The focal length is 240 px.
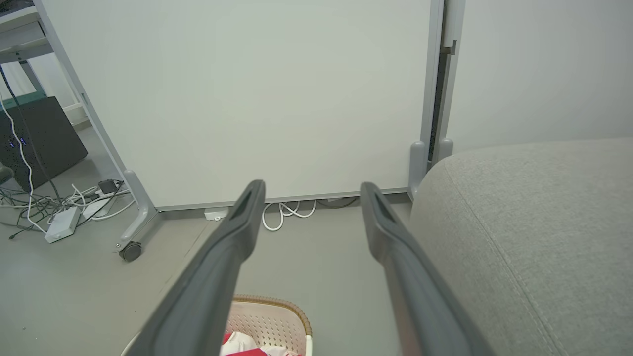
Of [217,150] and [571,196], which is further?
[217,150]

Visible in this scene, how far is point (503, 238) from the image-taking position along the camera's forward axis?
25.8 centimetres

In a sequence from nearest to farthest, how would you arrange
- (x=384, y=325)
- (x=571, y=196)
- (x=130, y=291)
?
(x=571, y=196) < (x=384, y=325) < (x=130, y=291)

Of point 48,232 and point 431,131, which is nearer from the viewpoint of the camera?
point 431,131

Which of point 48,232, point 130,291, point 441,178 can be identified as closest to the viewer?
point 441,178

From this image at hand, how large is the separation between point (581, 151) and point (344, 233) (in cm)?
56.9

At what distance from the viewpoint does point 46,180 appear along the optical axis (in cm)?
146.8

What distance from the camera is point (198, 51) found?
2.019ft

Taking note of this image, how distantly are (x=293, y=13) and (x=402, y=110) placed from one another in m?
0.369

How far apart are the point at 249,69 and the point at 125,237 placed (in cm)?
67.8

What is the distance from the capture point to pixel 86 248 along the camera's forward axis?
0.877 meters

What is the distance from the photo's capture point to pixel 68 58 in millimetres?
639

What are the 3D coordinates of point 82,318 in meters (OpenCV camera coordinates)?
(-0.635, 0.388, 0.626)

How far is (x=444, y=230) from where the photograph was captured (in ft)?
1.113

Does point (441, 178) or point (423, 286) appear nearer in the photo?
point (423, 286)

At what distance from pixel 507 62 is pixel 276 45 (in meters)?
0.577

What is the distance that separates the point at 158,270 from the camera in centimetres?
74.2

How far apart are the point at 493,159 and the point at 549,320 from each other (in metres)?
0.254

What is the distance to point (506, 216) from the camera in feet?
0.907

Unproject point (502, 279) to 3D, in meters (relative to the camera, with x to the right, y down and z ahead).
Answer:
(0.187, 0.101, 0.233)

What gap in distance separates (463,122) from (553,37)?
268mm

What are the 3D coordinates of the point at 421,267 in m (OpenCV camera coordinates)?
(0.029, 0.025, 0.065)

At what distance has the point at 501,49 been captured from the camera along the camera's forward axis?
564mm
